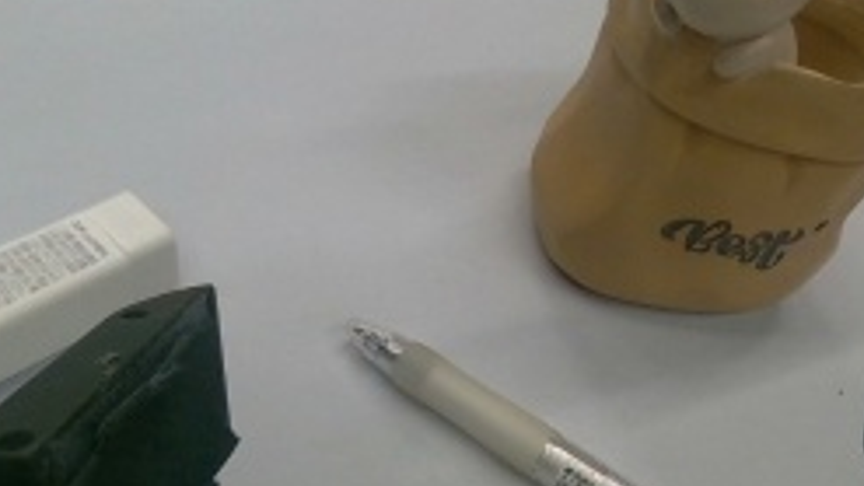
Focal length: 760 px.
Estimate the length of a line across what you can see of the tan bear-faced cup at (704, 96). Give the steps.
Real size ≈ 7.2 cm
Endpoints: (606, 21), (850, 207)
Apparent size = √((850 - 606)² + (207 - 21)²) = 307 px
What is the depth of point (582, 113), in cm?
19.0
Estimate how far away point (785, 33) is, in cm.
14.5
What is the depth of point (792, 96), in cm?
15.3
